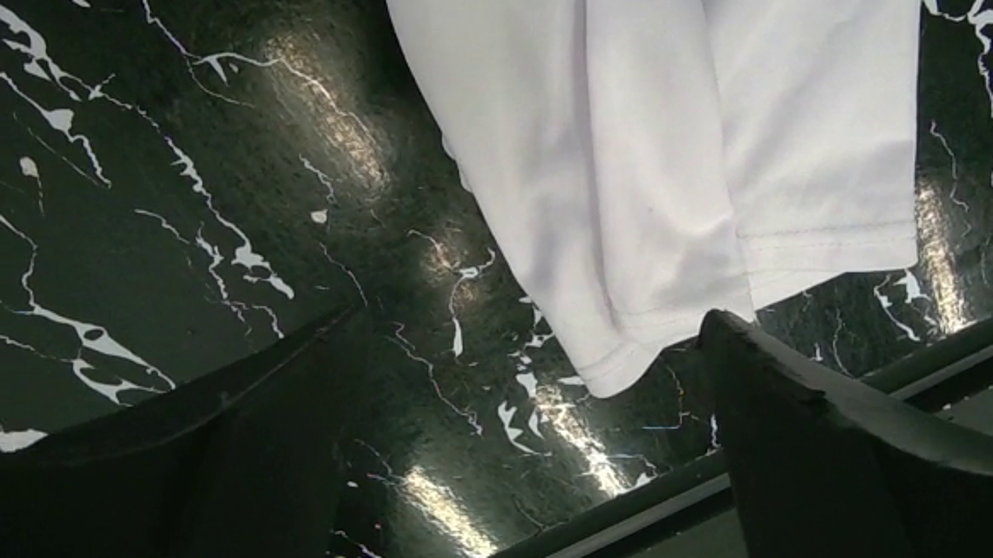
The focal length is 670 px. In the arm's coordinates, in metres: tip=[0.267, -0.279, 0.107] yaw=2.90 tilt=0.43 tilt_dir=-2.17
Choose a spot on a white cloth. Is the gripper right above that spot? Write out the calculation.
White cloth: pixel (655, 16)
Where the gripper would land: (500, 178)
Offset right in the picture ≈ 0.045 m
Offset up in the picture ≈ 0.054 m
Picture right, in the arm's axes = (cos(yaw), sin(yaw)) = (cos(2.90), sin(2.90)) = (-0.971, 0.239)
Picture up, in the arm's axes = (-sin(yaw), cos(yaw)) = (-0.239, -0.971)
Move = offset right · picture right + offset up · picture up = 0.045 · (-0.971, 0.239) + 0.054 · (-0.239, -0.971) = (-0.057, -0.042) m
Goal = tip + move = (0.267, -0.279) + (-0.057, -0.042) = (0.210, -0.321) m
Distance to move = √((-0.057)² + (-0.042)²) = 0.071 m
Lined up (within 0.02 m)? 0.071 ≥ 0.02, so no
